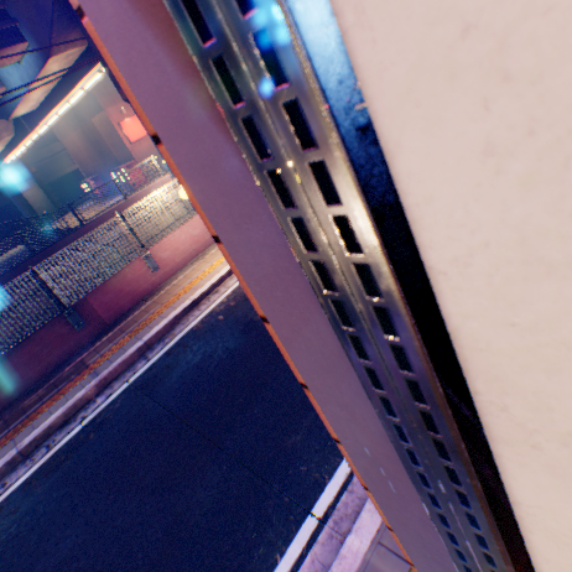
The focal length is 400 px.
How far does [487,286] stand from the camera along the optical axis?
1.34ft

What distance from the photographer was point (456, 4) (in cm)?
26

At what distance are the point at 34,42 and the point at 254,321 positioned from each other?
1290cm

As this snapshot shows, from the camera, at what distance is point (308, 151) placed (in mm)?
365

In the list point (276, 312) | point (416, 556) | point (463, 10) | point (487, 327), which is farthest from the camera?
point (416, 556)

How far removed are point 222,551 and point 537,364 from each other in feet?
16.2

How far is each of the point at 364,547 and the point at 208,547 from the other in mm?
1863

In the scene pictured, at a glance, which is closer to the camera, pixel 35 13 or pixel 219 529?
pixel 219 529

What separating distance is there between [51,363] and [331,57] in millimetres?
10937

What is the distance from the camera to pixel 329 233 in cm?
43

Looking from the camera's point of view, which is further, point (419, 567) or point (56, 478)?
point (56, 478)

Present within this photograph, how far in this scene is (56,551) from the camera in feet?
18.3

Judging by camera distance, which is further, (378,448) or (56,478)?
(56,478)

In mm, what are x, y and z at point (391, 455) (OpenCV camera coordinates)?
(217, 338, 837)

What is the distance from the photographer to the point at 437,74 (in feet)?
0.98

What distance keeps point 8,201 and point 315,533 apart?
171 feet

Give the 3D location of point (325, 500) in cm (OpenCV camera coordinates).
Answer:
(42, 222, 440)

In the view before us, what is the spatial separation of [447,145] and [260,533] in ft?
16.2

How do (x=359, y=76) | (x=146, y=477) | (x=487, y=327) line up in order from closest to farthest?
(x=359, y=76), (x=487, y=327), (x=146, y=477)

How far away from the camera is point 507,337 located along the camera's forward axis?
0.44 metres

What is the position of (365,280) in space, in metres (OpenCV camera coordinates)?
(0.09, -0.01, 0.44)

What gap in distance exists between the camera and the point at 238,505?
484 cm

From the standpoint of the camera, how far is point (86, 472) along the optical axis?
259 inches
